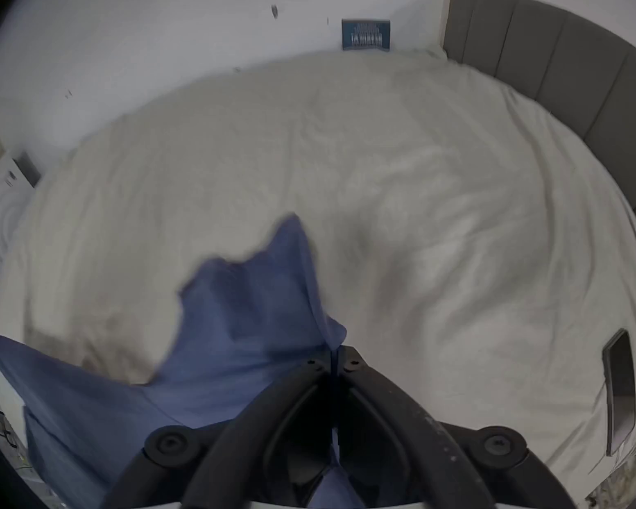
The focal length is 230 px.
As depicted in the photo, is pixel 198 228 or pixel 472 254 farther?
pixel 198 228

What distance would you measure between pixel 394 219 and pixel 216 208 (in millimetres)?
187

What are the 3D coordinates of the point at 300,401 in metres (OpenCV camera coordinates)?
(-0.007, 0.049, 0.067)

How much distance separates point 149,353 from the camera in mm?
170

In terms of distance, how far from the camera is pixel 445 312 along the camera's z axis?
6.34 inches

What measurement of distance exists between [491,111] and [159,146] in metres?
0.621

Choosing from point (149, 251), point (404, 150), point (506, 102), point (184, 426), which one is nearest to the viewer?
point (184, 426)

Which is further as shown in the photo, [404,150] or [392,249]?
[404,150]

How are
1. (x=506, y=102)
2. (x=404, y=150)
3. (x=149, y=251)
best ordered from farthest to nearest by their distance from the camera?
1. (x=506, y=102)
2. (x=404, y=150)
3. (x=149, y=251)

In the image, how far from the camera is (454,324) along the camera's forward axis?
0.156 m

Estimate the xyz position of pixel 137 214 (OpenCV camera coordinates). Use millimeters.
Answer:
(-250, -52, 257)

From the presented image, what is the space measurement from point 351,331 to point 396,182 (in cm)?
15.5

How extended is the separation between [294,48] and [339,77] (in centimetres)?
42.2

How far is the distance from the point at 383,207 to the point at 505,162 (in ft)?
0.661

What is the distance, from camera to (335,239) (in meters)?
0.202

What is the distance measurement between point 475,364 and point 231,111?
1.655 ft

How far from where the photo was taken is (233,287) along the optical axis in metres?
0.183

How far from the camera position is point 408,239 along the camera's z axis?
0.632ft

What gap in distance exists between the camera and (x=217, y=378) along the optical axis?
154 mm

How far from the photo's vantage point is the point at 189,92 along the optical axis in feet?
1.677

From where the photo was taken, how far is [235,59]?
0.602 metres

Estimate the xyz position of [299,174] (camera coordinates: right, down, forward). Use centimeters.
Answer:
(-2.1, -8.7, 24.5)

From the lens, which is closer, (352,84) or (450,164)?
(450,164)
